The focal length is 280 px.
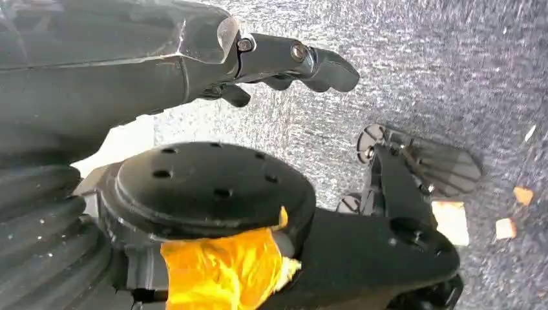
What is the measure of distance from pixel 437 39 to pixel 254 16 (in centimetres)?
44.2

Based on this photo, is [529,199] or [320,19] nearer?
[529,199]

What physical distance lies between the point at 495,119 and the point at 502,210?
14.2 centimetres

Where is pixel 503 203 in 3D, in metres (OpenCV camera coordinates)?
(0.345, 0.073, 0.420)

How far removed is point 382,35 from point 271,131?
339 millimetres

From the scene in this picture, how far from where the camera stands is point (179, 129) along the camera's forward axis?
102.1 centimetres

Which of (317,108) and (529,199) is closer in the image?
(529,199)

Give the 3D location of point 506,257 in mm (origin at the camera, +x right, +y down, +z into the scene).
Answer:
(360, 160, 432)

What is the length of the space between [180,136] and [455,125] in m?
0.869

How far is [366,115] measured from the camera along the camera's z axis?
0.540m

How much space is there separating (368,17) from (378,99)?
15.1cm

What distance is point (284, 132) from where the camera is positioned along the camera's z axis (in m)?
0.686

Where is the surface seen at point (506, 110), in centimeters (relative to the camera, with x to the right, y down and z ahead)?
(32.8, -6.7, 39.4)

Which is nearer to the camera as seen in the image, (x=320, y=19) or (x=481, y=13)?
(x=481, y=13)

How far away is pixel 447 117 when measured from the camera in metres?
0.446

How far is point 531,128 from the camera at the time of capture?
14.96 inches

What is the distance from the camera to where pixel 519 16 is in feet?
1.199

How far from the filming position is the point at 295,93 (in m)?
0.647

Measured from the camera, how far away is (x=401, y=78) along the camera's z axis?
0.482 meters

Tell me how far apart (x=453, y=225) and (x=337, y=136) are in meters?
0.269

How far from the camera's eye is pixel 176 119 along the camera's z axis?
102.8 cm
